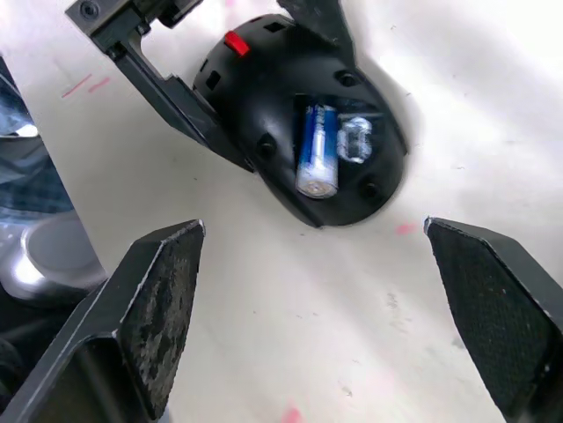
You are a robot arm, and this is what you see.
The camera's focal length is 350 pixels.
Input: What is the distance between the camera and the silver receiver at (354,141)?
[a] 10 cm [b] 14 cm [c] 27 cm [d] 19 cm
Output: [b]
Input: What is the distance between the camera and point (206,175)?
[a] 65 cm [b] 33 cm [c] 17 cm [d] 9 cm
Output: [c]
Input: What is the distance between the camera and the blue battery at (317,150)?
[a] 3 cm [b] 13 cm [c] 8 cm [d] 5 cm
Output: [b]
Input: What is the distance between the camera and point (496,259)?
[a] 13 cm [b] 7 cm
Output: [b]
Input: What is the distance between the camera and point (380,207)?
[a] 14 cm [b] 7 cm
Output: [a]
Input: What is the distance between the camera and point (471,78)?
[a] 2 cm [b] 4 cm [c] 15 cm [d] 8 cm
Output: [c]
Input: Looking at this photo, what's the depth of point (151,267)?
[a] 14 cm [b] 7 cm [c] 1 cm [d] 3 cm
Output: [b]
